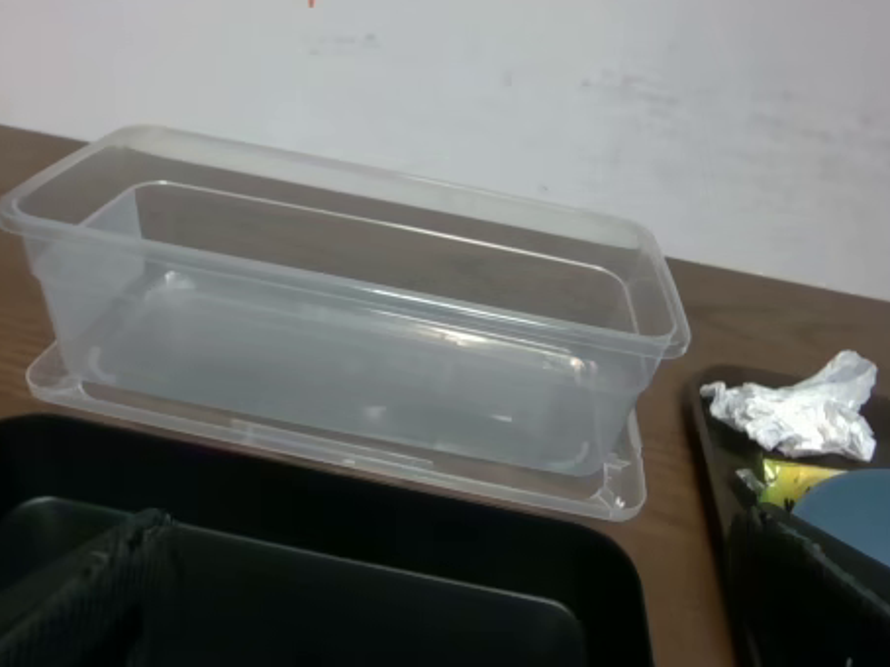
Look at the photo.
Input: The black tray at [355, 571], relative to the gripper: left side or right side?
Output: left
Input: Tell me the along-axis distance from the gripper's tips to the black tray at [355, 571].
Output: approx. 125 millimetres
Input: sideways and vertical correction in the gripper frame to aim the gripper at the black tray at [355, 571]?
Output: left by 41 millimetres, down by 147 millimetres
